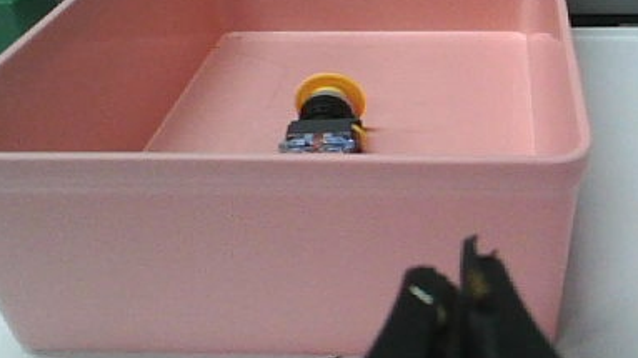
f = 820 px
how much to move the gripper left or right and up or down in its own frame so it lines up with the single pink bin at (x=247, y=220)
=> left: 0.072 m, then down: 0.070 m
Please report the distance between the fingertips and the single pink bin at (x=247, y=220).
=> 0.187 m
